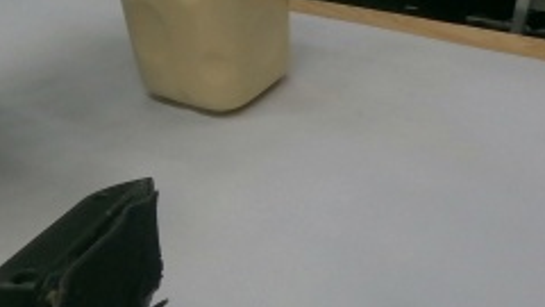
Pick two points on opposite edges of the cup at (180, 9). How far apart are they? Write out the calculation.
Physical size: about 9.8 cm
Endpoints: (123, 13), (286, 4)
Apparent size = sqrt((286 - 123)^2 + (13 - 4)^2) = 163 px
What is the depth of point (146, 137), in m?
0.294
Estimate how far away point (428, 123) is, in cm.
29.9
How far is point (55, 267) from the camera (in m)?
0.064
